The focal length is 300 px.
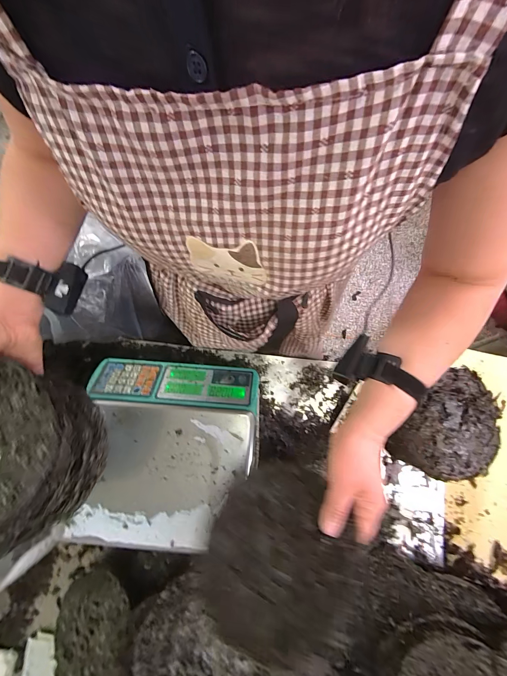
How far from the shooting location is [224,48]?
0.466 feet

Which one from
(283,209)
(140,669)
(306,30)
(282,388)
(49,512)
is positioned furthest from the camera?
(282,388)

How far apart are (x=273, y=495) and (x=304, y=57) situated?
0.423 meters

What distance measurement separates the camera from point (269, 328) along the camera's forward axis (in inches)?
16.00

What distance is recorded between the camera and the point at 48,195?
370 millimetres

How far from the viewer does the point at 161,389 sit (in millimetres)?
569

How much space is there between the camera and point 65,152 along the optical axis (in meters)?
0.198

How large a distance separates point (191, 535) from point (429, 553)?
502 millimetres

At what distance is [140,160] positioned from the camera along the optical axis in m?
0.189

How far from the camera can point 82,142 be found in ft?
0.608

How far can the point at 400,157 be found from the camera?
0.174 meters

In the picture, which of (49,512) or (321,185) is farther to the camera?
(49,512)

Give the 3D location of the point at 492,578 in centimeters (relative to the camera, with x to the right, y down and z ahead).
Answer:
(49.0, 49.4, 60.7)

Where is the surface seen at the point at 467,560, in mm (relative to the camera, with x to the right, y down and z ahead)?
(443, 461, 613)

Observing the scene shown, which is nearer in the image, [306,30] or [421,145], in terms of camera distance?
[306,30]

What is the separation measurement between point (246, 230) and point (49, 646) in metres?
0.942

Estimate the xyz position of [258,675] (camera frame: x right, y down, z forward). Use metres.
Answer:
(0.008, 0.508, 0.446)

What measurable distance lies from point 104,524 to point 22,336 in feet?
1.093

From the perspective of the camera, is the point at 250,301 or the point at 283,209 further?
the point at 250,301

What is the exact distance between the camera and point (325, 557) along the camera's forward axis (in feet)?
1.065

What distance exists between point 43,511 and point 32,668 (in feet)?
1.897

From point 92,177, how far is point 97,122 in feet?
0.129

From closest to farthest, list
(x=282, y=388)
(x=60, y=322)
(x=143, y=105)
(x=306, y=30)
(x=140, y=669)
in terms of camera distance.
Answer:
(x=306, y=30) → (x=143, y=105) → (x=140, y=669) → (x=60, y=322) → (x=282, y=388)
